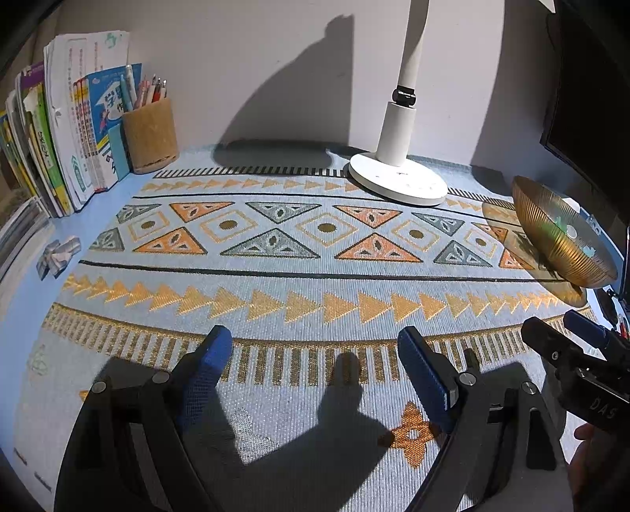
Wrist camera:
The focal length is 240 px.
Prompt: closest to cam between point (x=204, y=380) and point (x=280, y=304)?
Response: point (x=204, y=380)

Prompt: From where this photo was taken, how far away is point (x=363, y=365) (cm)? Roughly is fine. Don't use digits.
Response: fourteen centimetres

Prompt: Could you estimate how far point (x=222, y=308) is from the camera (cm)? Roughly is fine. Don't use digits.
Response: sixteen centimetres

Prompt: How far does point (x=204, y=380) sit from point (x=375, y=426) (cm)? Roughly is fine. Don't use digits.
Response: ten centimetres

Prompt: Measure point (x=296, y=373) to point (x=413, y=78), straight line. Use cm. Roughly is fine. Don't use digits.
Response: thirty-eight centimetres

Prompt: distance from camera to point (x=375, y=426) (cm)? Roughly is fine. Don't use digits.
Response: eleven centimetres

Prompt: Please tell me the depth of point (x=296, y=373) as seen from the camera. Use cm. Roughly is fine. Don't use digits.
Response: thirteen centimetres

